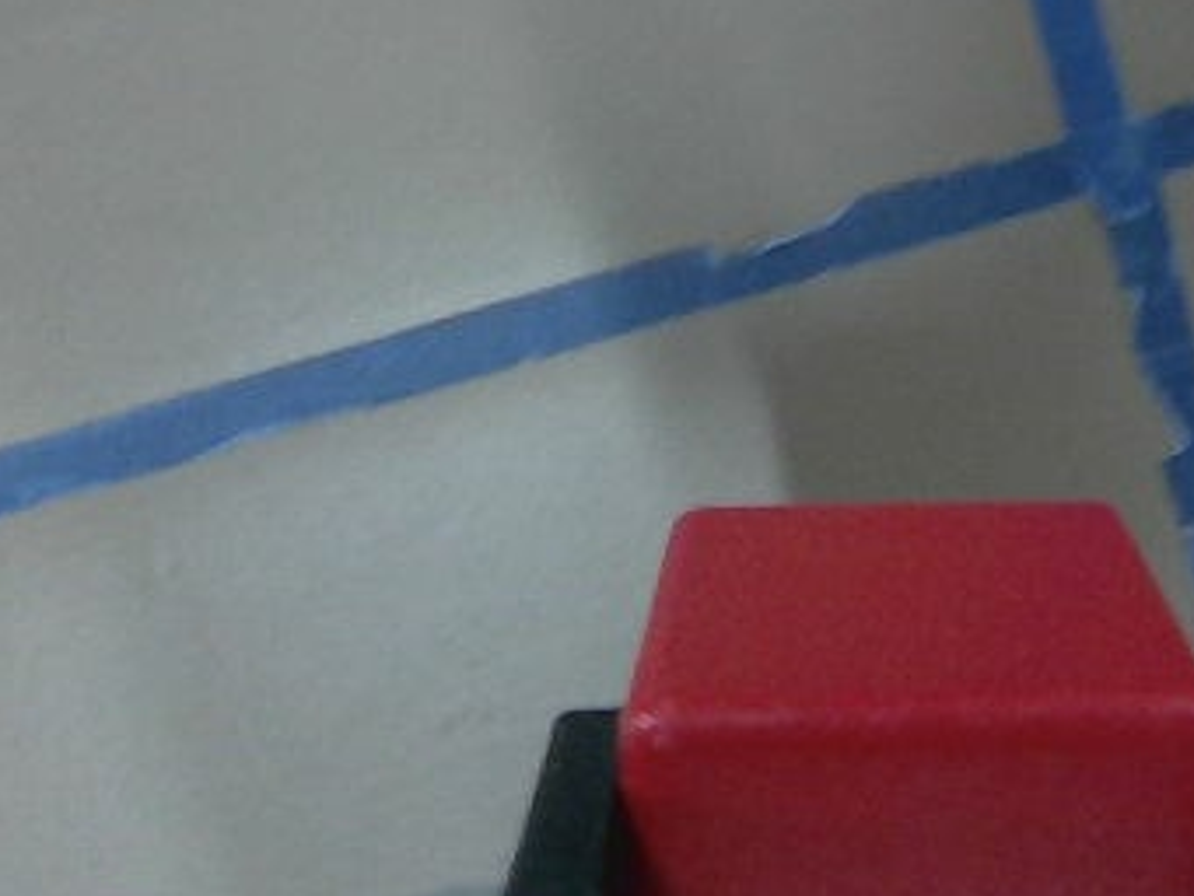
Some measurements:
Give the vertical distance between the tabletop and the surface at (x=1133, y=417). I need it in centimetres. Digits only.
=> 0.0
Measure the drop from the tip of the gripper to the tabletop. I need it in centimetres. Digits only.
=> 9.3
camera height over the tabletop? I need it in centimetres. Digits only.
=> 25.0
